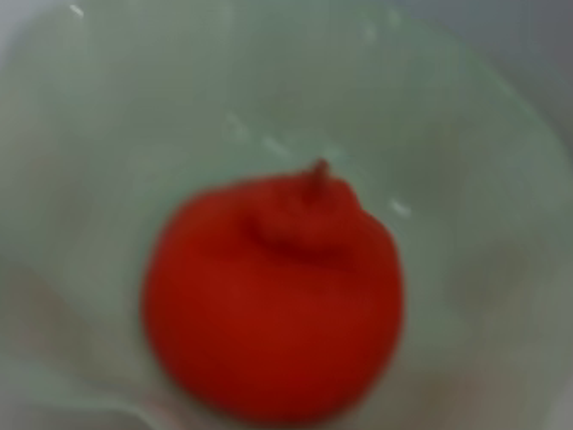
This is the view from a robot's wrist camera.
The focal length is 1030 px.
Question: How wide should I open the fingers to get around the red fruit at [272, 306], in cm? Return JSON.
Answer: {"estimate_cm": 8.2}

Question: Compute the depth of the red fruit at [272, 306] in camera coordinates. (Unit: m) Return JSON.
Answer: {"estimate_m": 0.312}

